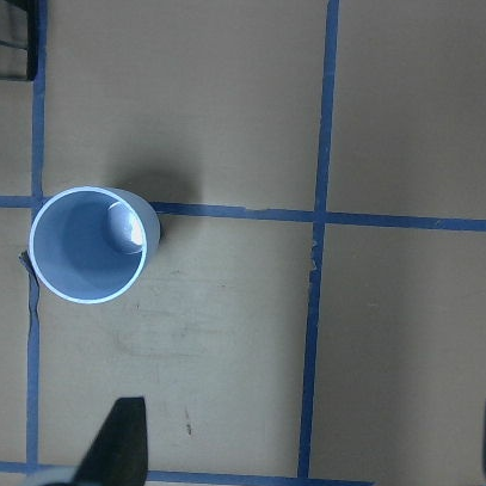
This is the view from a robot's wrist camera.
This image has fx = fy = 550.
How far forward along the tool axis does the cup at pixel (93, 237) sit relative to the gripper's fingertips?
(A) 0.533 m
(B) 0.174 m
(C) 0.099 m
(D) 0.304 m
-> (D)
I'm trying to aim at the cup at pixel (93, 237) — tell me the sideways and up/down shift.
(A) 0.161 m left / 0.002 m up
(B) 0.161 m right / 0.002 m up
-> (A)
